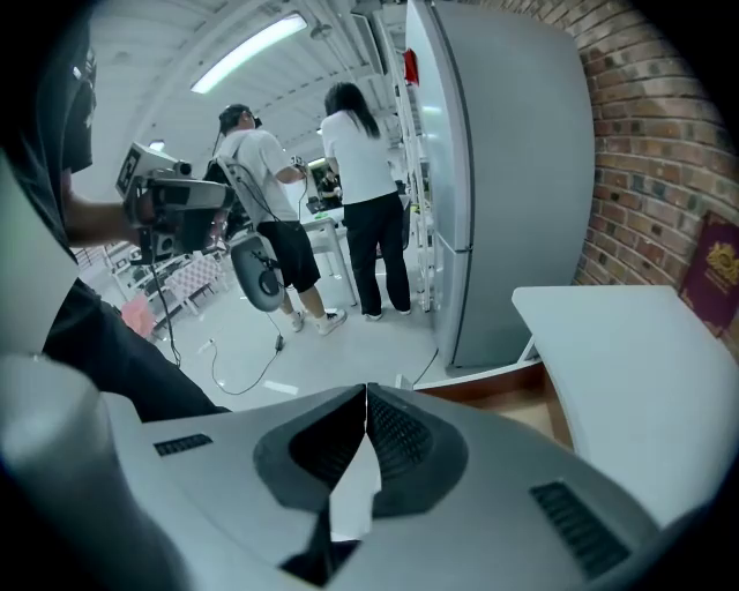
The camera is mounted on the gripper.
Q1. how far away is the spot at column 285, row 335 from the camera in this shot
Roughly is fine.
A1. approx. 1.4 m

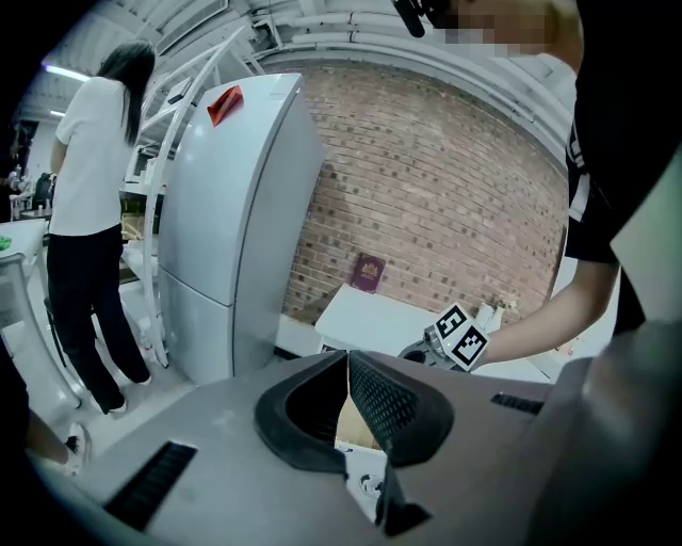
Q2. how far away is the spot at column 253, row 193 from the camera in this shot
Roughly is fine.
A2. approx. 0.4 m

